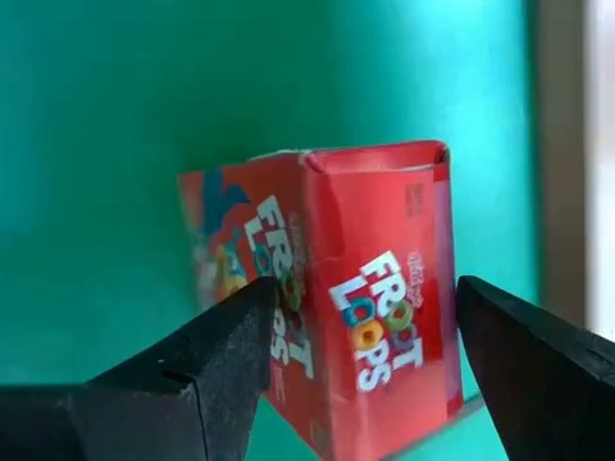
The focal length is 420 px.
[request] So how far is the surface at (146, 302) from the surface at (87, 302)?
[reply] 22 millimetres
[request] So how far is the surface at (16, 88) from the surface at (550, 150)?
[reply] 314 millimetres
[request] So how far is the surface at (570, 265) from the surface at (188, 51)?
[reply] 292 millimetres
